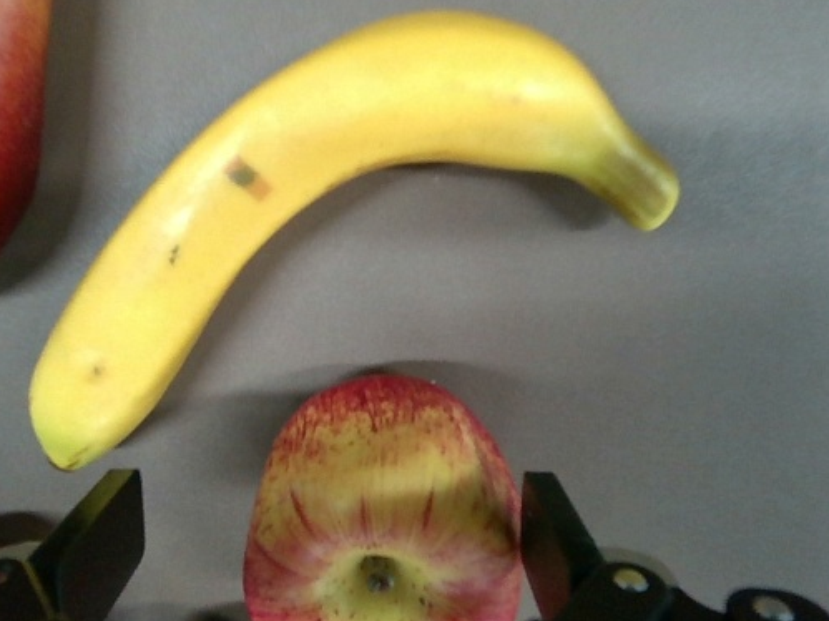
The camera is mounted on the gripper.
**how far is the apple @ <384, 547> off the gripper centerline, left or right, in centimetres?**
1.3 to the right

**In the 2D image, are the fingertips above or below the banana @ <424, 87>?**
below

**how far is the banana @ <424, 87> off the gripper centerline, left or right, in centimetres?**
2.3 to the right

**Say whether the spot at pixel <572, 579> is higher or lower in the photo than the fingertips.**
lower

